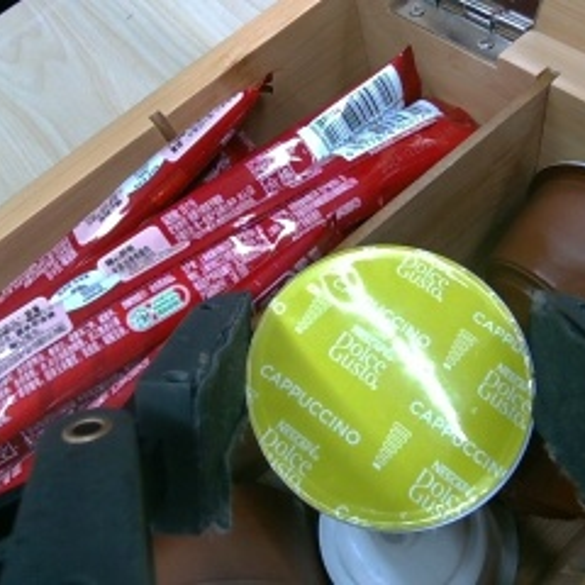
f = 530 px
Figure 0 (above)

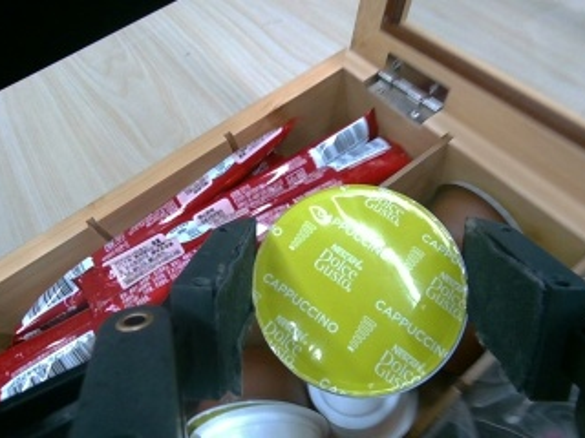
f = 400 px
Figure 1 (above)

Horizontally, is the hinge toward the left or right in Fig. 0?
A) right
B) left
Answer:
A)
